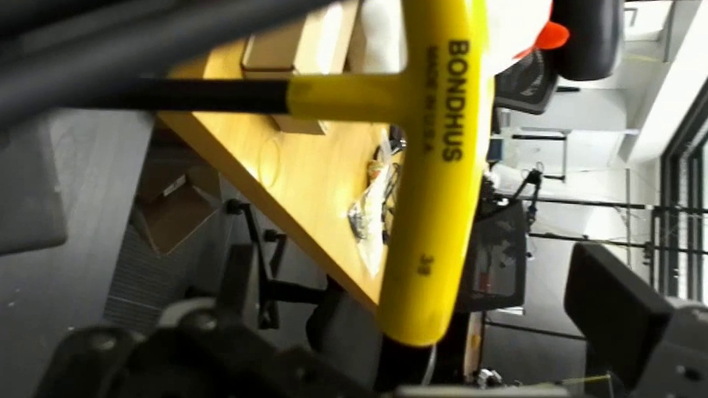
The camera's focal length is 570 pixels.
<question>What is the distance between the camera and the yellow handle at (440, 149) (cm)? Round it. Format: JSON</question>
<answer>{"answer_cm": 15}</answer>
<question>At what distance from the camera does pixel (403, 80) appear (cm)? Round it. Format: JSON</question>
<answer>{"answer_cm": 15}</answer>
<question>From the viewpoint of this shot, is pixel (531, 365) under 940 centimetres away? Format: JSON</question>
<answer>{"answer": true}</answer>
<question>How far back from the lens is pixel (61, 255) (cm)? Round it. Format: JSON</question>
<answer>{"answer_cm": 28}</answer>
